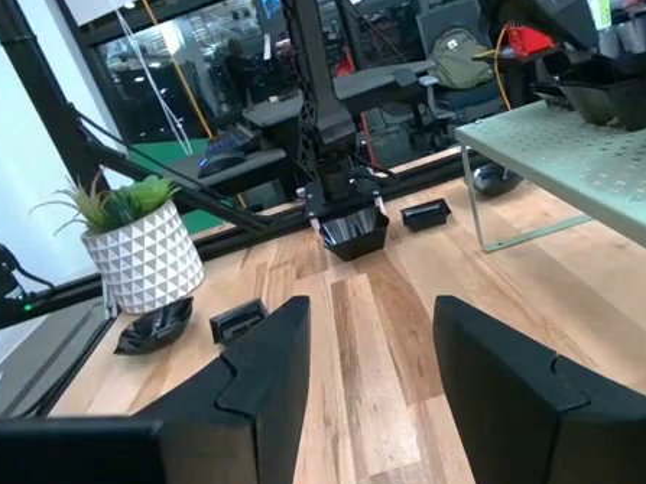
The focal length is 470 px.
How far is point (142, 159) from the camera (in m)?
0.762
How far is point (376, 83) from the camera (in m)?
1.161
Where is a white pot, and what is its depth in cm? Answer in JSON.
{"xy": [143, 255], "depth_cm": 62.2}
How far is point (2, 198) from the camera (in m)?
2.739
